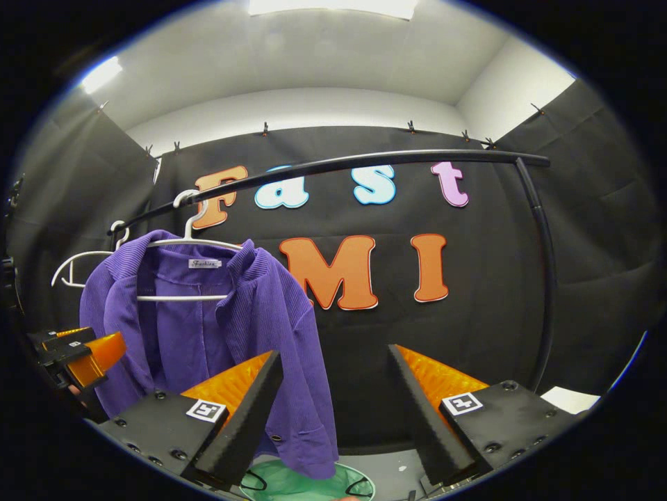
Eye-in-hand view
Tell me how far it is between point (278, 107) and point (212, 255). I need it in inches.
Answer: Looks like 78.8 in.
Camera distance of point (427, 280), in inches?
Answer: About 35.9 in.
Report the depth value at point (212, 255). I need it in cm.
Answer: Looks like 35.7 cm.
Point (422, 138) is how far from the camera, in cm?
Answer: Maybe 110.8 cm.
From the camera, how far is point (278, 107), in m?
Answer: About 1.622 m from the camera.
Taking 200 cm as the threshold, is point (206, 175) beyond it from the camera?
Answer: no
